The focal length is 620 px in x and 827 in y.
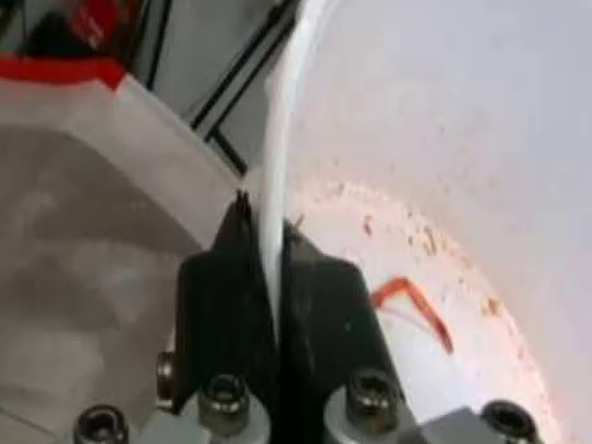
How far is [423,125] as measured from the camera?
0.218 m

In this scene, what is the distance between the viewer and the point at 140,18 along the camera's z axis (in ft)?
8.103

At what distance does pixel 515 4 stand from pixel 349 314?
128 mm

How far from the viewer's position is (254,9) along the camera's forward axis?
2556 mm

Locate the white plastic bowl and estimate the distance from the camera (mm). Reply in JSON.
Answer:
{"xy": [530, 204], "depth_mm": 232}

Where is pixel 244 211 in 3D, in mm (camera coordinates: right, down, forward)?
(-12, -2, 134)

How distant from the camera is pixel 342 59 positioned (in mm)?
187

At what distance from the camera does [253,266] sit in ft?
0.383

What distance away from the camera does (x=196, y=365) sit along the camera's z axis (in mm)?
96

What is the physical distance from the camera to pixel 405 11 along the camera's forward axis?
193 millimetres

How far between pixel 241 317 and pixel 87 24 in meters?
2.382

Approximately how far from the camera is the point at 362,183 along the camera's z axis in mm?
219

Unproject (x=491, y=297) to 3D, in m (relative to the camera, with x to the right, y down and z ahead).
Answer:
(0.071, 0.021, 0.239)

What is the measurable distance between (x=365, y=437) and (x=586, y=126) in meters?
0.165

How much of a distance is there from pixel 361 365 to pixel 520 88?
14.3 centimetres
